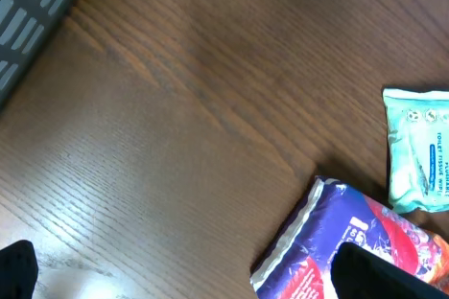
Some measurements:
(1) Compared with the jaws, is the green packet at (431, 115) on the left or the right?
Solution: right
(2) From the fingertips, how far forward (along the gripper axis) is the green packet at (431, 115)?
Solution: approx. 8.5 in
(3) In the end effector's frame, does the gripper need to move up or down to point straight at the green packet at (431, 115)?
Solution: down
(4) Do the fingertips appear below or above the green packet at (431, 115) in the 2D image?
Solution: below
